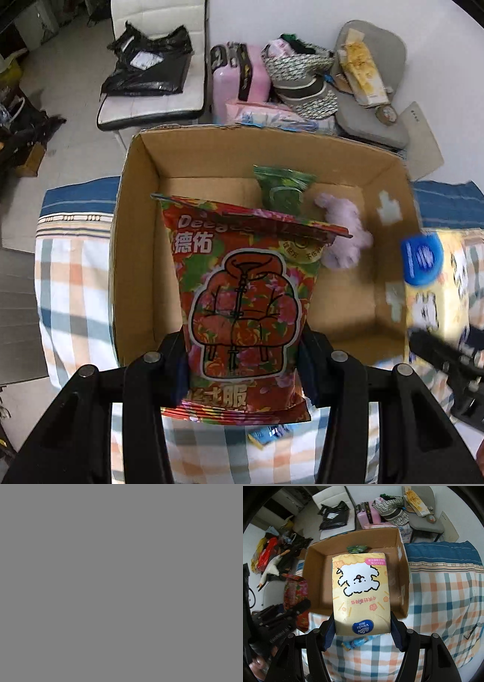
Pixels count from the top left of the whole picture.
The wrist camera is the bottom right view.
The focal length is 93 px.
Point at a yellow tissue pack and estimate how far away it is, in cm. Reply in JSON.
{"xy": [360, 590], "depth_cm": 8.9}
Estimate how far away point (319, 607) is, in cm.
35.2
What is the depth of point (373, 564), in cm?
9.1
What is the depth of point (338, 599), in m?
0.09
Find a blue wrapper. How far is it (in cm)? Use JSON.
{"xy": [357, 641], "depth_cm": 28.1}
